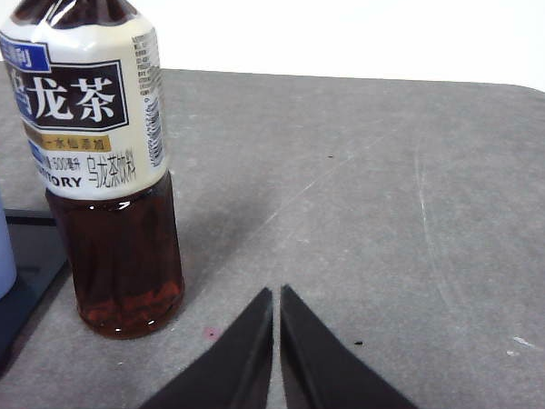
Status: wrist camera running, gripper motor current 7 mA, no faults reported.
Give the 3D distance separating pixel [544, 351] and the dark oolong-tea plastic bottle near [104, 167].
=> 27.3 cm.
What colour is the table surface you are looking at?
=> Grey
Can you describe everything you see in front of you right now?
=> A plastic bottle of dark tea with a white label stands on the left of a worn grey tabletop. Part of a pale blue object and something dark and flat show at the left edge, and my dark gripper fingers point in from the bottom. The rest of the table is mostly clear, with a few scratches and small marks.
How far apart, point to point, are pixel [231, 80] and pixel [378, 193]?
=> 35.6 cm.
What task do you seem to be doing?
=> Possibly reaching for the bottle, though it's unclear
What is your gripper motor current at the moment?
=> 7 mA
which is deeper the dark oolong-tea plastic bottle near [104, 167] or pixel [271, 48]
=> Pixel [271, 48].
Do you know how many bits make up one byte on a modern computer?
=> Eight bits
